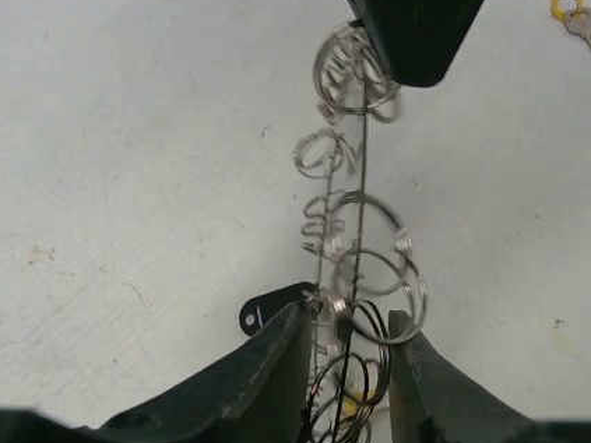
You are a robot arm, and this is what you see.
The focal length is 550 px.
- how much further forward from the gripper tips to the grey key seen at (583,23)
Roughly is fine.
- About 29cm.
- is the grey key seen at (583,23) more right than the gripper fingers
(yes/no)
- yes
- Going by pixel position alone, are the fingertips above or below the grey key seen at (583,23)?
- Below.
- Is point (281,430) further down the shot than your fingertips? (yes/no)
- Yes.
